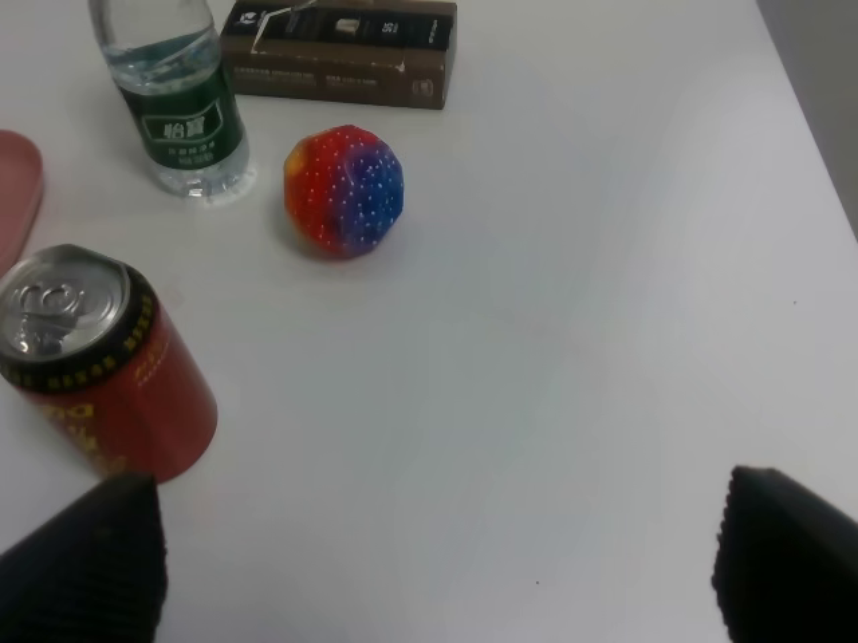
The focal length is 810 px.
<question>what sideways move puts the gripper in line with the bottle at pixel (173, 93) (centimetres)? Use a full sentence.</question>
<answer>Lining my fingers up with the bottle at pixel (173, 93) takes a sideways move of 13.7 cm to the left.</answer>
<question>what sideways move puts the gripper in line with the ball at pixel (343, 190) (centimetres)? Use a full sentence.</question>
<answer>Lining my fingers up with the ball at pixel (343, 190) takes a sideways move of 4.6 cm to the left.</answer>
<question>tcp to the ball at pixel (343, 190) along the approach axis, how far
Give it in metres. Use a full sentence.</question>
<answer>The approach-axis offset between the TCP and the ball at pixel (343, 190) is 0.317 m.</answer>
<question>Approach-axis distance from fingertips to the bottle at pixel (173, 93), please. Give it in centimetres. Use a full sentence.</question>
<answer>The gripper's remaining advance to be level with the bottle at pixel (173, 93) is 35.0 cm.</answer>
